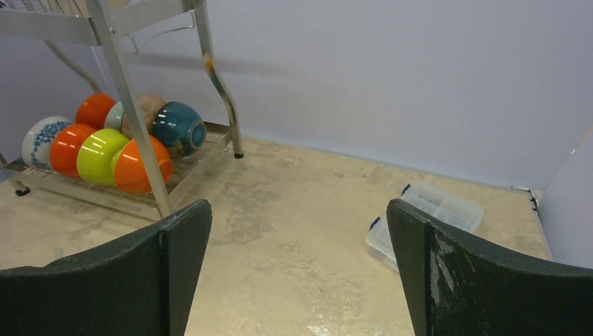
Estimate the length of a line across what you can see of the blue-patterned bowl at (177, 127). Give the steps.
Actual span ≈ 10.6 cm
Edge pixels: (161, 108), (196, 149)
Span in the image = sqrt((196 - 161)^2 + (149 - 108)^2) = 54 px
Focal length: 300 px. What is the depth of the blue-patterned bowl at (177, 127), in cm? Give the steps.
Depth = focal length * actual span / span in the image = 300 * 10.6 / 54 = 58.9 cm
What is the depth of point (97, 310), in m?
0.07
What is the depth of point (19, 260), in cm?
51.5
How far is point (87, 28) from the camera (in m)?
0.33
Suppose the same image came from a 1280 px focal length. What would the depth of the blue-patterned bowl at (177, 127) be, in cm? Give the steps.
Depth = focal length * actual span / span in the image = 1280 * 10.6 / 54 = 251.3 cm
